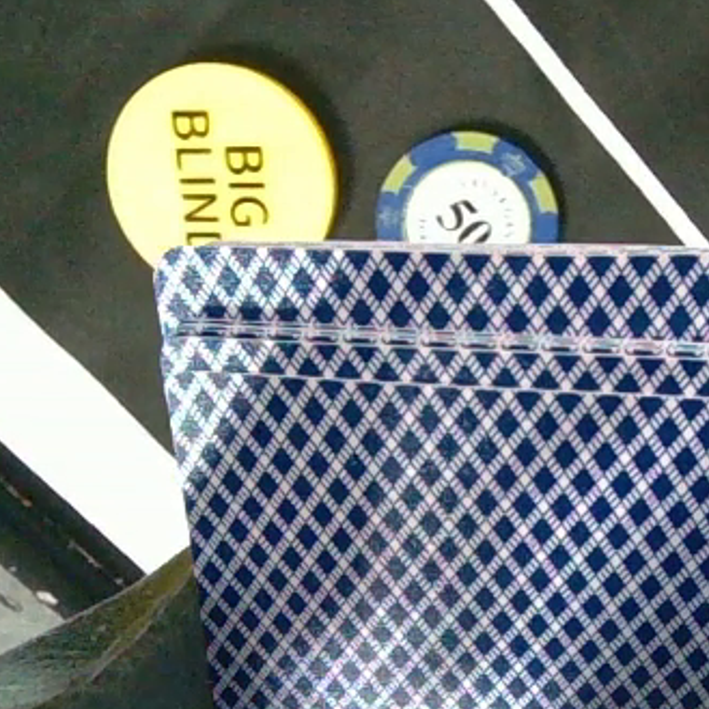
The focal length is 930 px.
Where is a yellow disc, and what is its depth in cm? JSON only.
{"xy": [218, 149], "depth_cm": 20.0}
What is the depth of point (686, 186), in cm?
19.8
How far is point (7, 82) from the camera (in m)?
0.20
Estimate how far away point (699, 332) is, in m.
0.09
